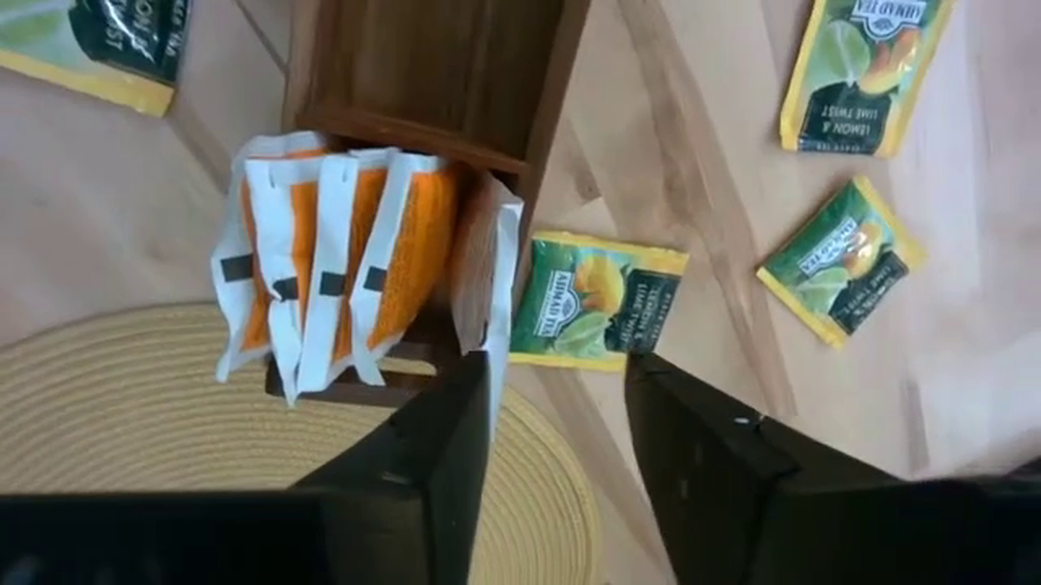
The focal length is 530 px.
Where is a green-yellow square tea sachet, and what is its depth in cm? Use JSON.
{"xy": [851, 252], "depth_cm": 26.0}
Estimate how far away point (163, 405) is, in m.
0.225
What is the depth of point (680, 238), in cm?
24.3
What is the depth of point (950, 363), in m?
0.310
